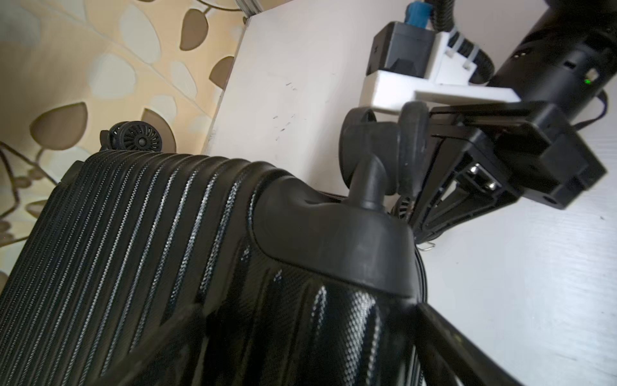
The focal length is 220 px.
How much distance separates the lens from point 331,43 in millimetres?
411

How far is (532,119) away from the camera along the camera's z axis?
4.43 inches

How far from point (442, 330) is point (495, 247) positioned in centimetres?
20.8

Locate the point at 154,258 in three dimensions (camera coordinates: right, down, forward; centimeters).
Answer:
(-9.0, 3.7, 12.6)

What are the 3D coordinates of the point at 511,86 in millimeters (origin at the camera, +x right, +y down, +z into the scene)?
(128, -62, 135)

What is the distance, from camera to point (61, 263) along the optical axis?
0.173 metres

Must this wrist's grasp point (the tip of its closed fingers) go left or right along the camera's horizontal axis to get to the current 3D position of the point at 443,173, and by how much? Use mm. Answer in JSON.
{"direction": "right", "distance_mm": 94}

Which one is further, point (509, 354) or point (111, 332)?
point (509, 354)

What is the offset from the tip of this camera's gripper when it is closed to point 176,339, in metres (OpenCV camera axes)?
(-0.046, -0.002, -0.020)

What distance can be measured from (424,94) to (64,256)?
0.959 feet

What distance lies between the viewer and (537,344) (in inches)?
7.58

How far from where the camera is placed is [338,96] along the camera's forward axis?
0.369 metres

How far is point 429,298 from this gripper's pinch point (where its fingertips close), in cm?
20.3

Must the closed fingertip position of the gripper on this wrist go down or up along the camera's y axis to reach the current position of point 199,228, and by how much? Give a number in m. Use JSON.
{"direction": "up", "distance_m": 0.032}

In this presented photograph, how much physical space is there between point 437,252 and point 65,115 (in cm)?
57.0

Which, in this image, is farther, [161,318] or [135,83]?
[135,83]

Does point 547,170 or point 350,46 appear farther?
point 350,46

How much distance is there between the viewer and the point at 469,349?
2.63 inches

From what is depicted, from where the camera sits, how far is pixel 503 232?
0.224 m

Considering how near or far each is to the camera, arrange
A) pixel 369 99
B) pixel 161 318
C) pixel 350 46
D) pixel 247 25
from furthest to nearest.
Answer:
1. pixel 247 25
2. pixel 350 46
3. pixel 369 99
4. pixel 161 318

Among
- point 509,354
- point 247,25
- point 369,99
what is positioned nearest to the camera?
point 369,99

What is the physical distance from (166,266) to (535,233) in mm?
318

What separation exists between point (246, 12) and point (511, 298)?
77.2 centimetres

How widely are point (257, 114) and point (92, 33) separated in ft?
0.938

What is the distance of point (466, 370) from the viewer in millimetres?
63

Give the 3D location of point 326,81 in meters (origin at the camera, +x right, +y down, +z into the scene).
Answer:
(0.034, -0.187, 0.391)

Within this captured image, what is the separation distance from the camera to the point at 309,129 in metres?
0.378
